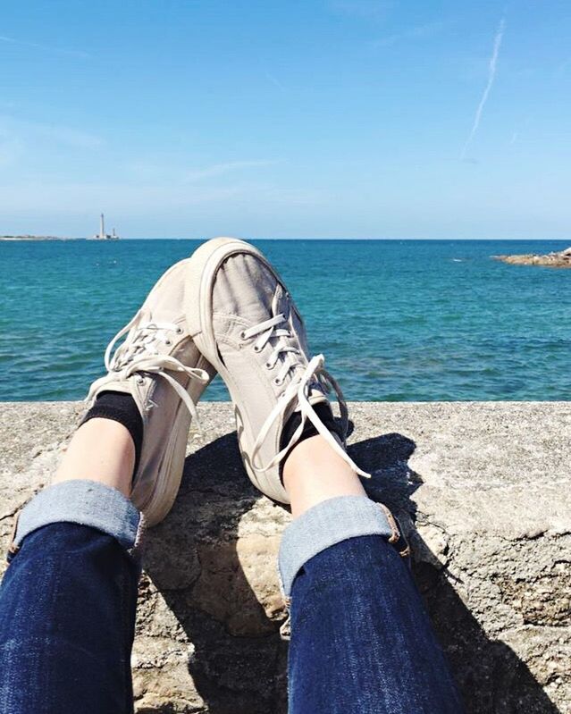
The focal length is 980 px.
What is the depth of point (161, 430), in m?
0.898
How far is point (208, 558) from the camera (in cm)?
83.8
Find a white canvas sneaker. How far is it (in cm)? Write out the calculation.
Position in the image: (258, 354)
Edge pixels: (217, 238), (287, 502)
Size in pixels = √((287 − 217)² + (502 − 238)²) = 273 px
Physical size ≈ 27.3 cm
Distance from the camera = focal length × physical size ÷ size in pixels = 980 × 27.3 ÷ 273 = 98.0 cm
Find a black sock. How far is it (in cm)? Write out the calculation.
Position in the image: (120, 415)
Edge pixels: (101, 392), (142, 444)
Size in pixels = √((142 − 101)² + (444 − 392)²) = 66 px
Physical size ≈ 5.9 cm
Distance from the camera = focal length × physical size ÷ size in pixels = 980 × 5.9 ÷ 66 = 87.6 cm
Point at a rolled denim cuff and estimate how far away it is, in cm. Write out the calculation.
Position in the image: (81, 511)
Edge pixels: (22, 508), (139, 514)
Size in pixels = √((139 − 22)² + (514 − 508)²) = 117 px
Physical size ≈ 8.9 cm
Distance from the camera = focal length × physical size ÷ size in pixels = 980 × 8.9 ÷ 117 = 74.5 cm
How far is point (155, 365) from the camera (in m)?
0.941
